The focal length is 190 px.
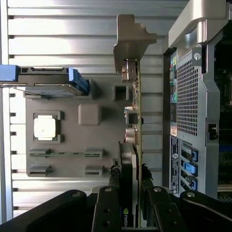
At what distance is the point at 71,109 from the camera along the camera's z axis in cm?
38.9

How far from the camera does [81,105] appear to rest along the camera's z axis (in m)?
0.252

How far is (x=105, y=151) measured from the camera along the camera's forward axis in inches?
15.45

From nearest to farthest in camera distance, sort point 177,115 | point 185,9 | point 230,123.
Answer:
point 185,9
point 177,115
point 230,123

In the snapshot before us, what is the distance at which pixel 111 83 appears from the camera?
391mm

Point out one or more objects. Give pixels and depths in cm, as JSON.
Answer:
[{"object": "gpu", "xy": [134, 121], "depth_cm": 14.5}]

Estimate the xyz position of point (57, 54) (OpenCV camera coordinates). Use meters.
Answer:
(-0.120, -0.126, 0.396)

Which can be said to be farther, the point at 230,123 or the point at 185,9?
the point at 230,123

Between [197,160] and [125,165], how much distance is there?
158 mm

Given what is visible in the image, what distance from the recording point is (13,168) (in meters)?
0.401

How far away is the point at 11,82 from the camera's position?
0.780 feet

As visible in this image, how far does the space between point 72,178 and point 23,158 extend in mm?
110

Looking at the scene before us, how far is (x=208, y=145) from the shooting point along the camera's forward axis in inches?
9.03

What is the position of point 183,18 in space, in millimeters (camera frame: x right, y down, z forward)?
(95, -138, 266)

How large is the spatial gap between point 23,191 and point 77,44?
0.329 metres

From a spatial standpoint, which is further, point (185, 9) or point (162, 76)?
point (162, 76)

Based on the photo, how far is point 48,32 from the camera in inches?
15.54

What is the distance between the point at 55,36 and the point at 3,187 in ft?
1.107
